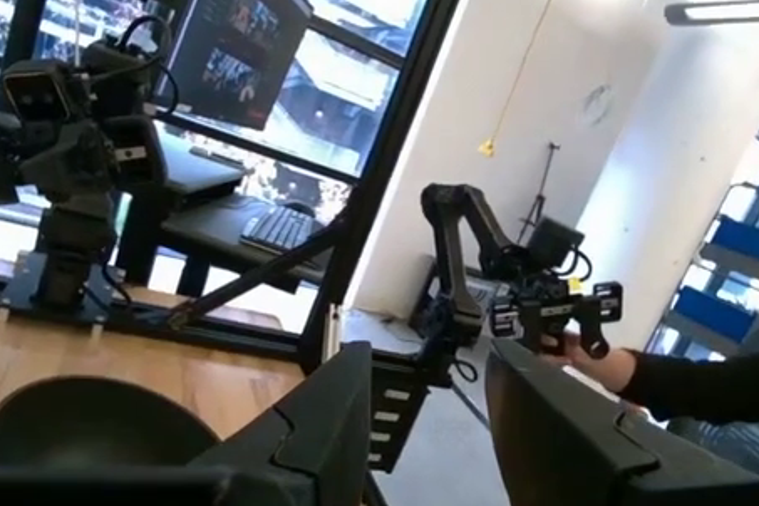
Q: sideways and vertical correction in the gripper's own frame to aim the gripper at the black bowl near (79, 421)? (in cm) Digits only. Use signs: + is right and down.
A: -21.4, 16.6
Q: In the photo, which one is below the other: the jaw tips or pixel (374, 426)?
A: pixel (374, 426)
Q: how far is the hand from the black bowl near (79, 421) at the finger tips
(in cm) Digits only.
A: 34.4
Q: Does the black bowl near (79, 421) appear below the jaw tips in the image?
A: yes
